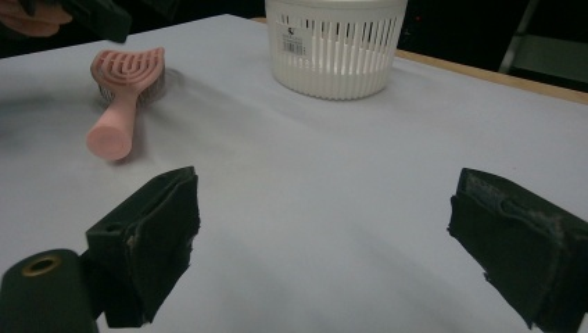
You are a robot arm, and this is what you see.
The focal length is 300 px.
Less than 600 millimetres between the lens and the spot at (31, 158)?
yes
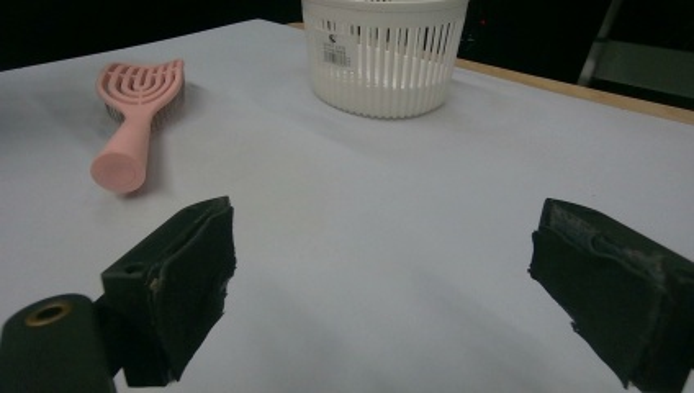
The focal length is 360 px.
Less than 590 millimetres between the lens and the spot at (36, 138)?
yes
